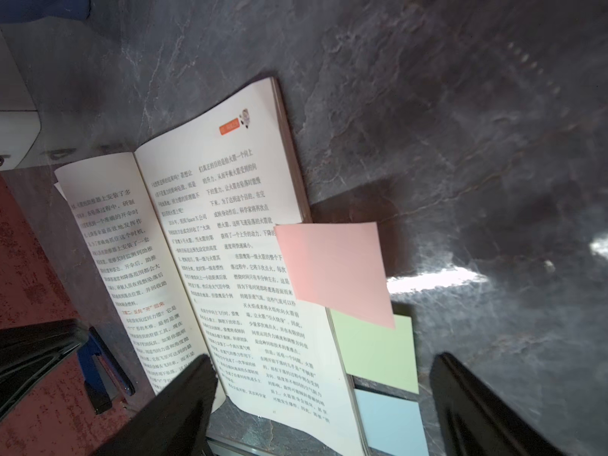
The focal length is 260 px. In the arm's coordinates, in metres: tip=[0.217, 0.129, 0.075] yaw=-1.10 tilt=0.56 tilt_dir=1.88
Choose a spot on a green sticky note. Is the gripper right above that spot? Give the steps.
Green sticky note: pixel (376, 349)
Spot straight below the gripper: (375, 291)
Gap right in the picture ≈ 0.001 m
Gap up in the picture ≈ -0.046 m
Picture right, in the arm's axes = (cos(yaw), sin(yaw)) = (cos(-1.10), sin(-1.10)) = (0.454, -0.891)
Picture up, in the arm's axes = (-sin(yaw), cos(yaw)) = (0.891, 0.454)
Move = gap right × picture right + gap up × picture up = 0.001 × (0.454, -0.891) + (-0.046) × (0.891, 0.454) = (-0.041, -0.022) m
Goal = tip + move = (0.217, 0.129) + (-0.041, -0.022) = (0.176, 0.107) m
Distance to move = √((-0.041)² + (-0.022)²) = 0.047 m
Lined up (within 0.02 m)? 0.047 ≥ 0.02, so no
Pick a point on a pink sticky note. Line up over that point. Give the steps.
Pink sticky note: pixel (333, 260)
Spot straight below the gripper: (375, 291)
Gap right in the picture ≈ -0.027 m
Gap up in the picture ≈ 0.008 m
Picture right, in the arm's axes = (cos(yaw), sin(yaw)) = (cos(-1.10), sin(-1.10)) = (0.454, -0.891)
Picture up, in the arm's axes = (-sin(yaw), cos(yaw)) = (0.891, 0.454)
Move = gap right × picture right + gap up × picture up = -0.027 × (0.454, -0.891) + 0.008 × (0.891, 0.454) = (-0.005, 0.028) m
Goal = tip + move = (0.217, 0.129) + (-0.005, 0.028) = (0.212, 0.157) m
Distance to move = √((-0.005)² + 0.028²) = 0.028 m
Lined up to begin with (within 0.02 m)? 0.028 ≥ 0.02, so no
